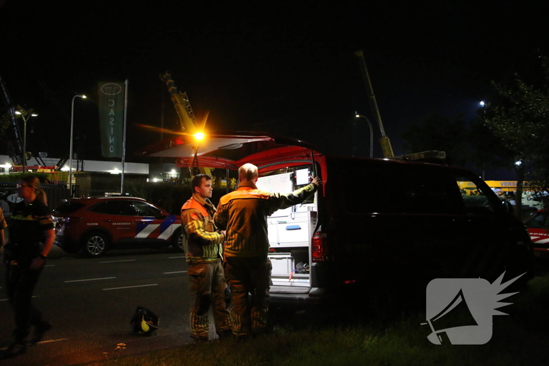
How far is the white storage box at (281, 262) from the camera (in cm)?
589.1
